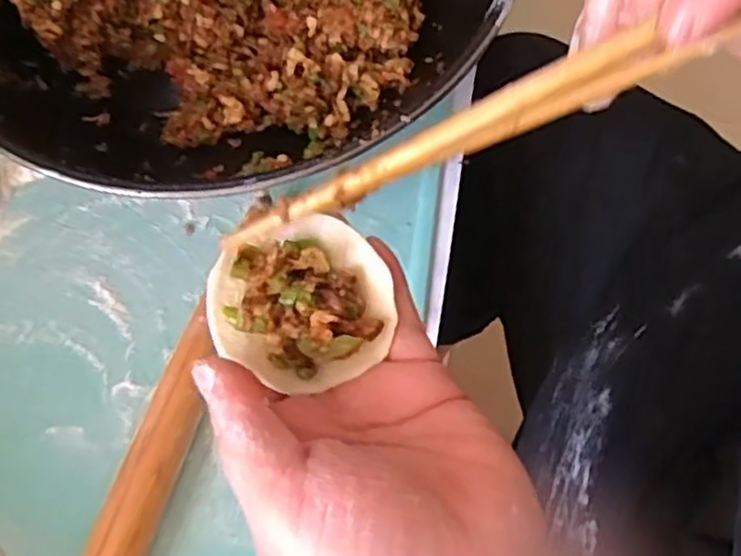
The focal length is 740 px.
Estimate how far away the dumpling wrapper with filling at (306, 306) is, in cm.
23.8
